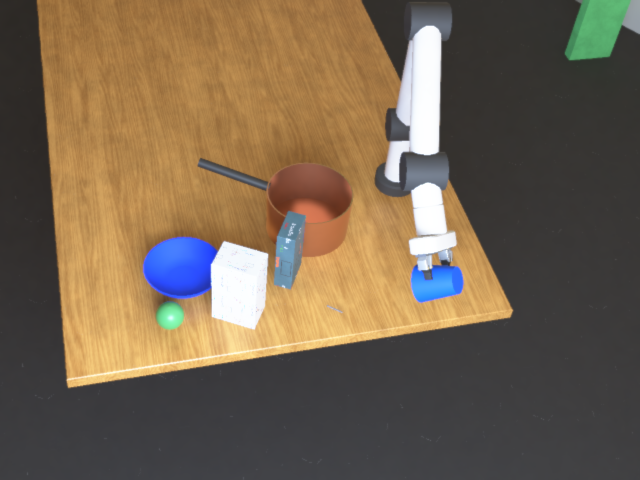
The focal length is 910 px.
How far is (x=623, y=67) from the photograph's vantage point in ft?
12.54

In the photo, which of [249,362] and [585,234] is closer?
[249,362]

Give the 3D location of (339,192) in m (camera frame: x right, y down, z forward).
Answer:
(0.047, -0.113, 2.164)

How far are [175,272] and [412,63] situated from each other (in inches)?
27.30

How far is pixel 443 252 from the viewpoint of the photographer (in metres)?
1.88

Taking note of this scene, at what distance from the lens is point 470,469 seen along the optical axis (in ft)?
8.14

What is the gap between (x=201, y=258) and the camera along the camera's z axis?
204.9 centimetres

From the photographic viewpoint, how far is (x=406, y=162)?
1803 mm

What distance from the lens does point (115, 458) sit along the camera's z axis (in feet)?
7.93

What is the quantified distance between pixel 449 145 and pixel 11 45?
1.77 meters

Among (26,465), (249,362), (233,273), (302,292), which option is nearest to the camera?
(233,273)

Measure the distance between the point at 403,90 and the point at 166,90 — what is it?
74.0cm

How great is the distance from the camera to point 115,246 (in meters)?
2.07

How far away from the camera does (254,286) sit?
1.84 meters

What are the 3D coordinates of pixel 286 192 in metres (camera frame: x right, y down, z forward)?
(-0.081, -0.115, 2.190)

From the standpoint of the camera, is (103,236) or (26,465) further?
(26,465)

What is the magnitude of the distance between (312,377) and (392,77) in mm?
896
